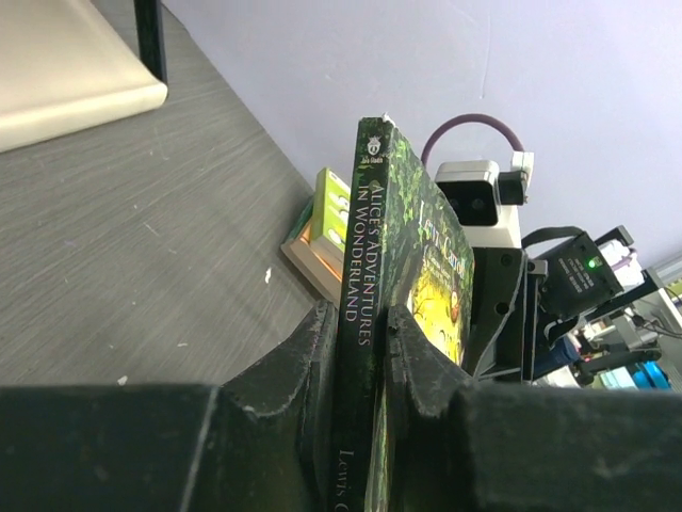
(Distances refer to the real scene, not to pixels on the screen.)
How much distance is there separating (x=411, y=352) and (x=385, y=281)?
40 millimetres

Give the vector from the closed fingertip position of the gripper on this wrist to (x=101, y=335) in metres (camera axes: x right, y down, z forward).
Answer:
(-0.172, 0.037, 0.180)

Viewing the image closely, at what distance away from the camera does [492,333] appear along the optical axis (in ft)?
0.855

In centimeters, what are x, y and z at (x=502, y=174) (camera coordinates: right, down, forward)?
(10.8, -5.4, 30.2)

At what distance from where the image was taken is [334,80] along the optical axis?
2.346 ft

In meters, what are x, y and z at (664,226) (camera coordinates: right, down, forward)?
(0.527, -0.048, 0.718)

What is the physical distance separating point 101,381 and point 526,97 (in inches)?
25.72

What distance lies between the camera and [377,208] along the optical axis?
13.6cm

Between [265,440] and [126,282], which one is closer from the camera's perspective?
[265,440]

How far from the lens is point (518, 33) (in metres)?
0.641

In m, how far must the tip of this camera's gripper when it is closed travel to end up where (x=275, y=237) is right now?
0.461

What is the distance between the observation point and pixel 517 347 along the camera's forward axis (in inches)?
11.12

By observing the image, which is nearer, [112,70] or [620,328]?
[112,70]

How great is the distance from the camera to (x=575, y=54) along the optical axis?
639 mm

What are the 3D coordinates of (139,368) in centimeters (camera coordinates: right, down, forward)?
(-14.6, 8.1, 33.8)

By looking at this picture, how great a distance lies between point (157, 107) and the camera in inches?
20.51

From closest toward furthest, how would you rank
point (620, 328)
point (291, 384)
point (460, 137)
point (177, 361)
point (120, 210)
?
1. point (291, 384)
2. point (177, 361)
3. point (120, 210)
4. point (460, 137)
5. point (620, 328)

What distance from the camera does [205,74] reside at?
0.684 meters

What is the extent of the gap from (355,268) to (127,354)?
0.267 meters

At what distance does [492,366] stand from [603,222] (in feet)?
1.899

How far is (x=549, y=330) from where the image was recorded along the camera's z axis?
407 millimetres

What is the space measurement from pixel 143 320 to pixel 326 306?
0.901 feet

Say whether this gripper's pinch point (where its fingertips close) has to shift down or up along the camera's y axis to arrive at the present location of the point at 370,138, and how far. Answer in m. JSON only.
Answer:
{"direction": "up", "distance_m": 0.055}

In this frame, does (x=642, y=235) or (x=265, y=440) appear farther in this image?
(x=642, y=235)

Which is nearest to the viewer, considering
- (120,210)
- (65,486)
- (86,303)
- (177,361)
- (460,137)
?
(65,486)

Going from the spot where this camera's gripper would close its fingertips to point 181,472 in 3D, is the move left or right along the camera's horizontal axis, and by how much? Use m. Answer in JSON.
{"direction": "left", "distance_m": 0.016}

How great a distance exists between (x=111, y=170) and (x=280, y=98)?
14.90 inches
